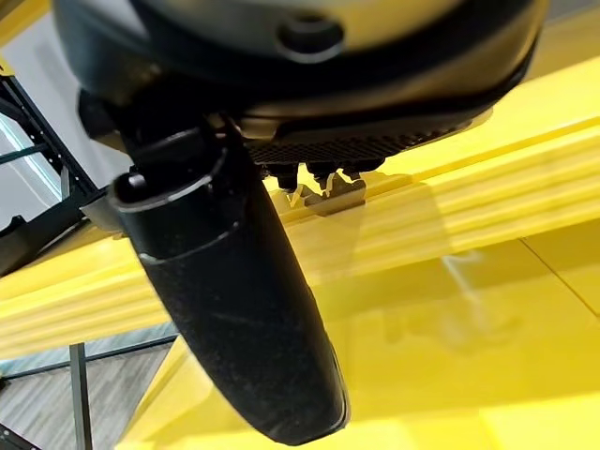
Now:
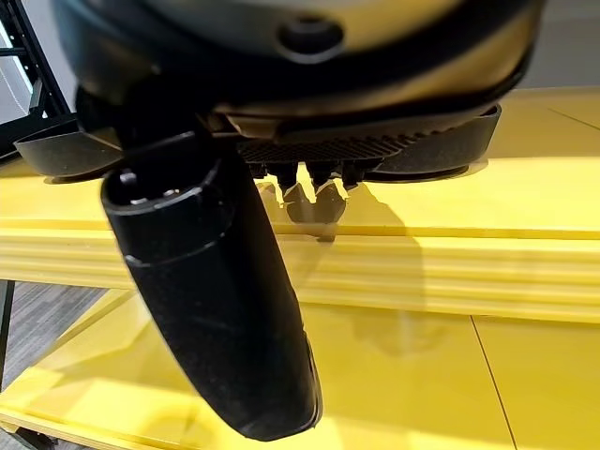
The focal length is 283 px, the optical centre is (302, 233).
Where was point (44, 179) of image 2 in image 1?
[113, 237]
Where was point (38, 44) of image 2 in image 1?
[57, 137]
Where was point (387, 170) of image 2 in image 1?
hidden
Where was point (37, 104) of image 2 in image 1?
[68, 192]
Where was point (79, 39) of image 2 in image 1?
on the gripper
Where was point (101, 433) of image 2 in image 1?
out of view
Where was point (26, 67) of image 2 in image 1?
[51, 160]
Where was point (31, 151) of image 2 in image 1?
[96, 211]
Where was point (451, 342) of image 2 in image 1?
[546, 299]
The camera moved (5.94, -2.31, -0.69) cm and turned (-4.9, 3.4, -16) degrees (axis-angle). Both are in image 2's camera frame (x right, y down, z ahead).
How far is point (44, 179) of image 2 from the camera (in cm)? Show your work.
In image 1: (113, 237)
Lens distortion: small
Without the rotation = (113, 237) rotated by (4.9, -3.4, 16) degrees = (96, 155)
Shift in x = 96 − 44 = 52 px
Pixels from centre = 96 − 302 = -206 px
Depth = (focal length × move right − pixels from centre × move ahead) / shift = (283 × 5.94 − (-206) × (-0.69)) / 52 = (1681.02 − 142.14) / 52 = 1538.88 / 52 = 29.6 cm
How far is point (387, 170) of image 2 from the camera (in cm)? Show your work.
In image 1: hidden, so can't triangulate
Estimated depth ≈ 18.3 cm
